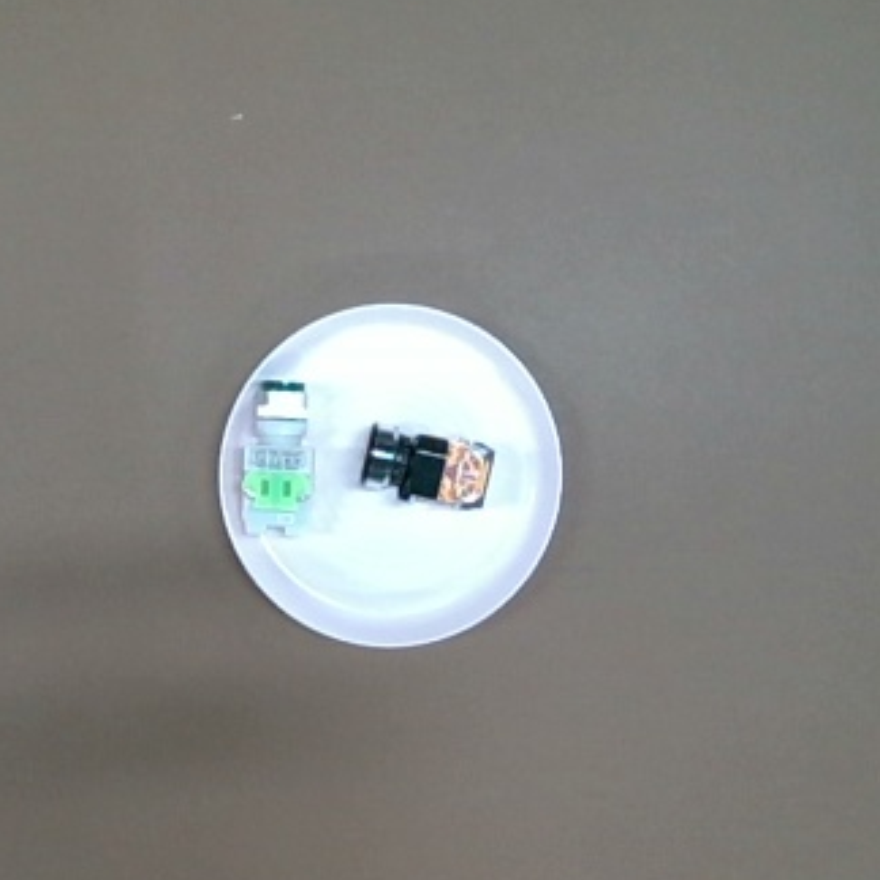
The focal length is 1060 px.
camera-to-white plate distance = 59.0 cm
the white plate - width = 18.7 cm
